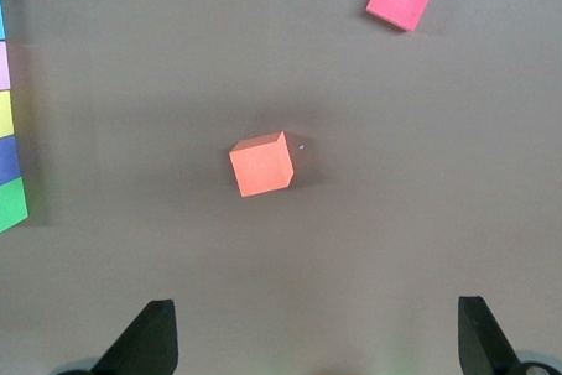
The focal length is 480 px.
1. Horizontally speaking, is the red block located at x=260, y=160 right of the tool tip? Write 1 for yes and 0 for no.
0
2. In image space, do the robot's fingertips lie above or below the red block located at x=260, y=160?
below
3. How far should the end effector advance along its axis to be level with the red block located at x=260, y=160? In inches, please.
16.8
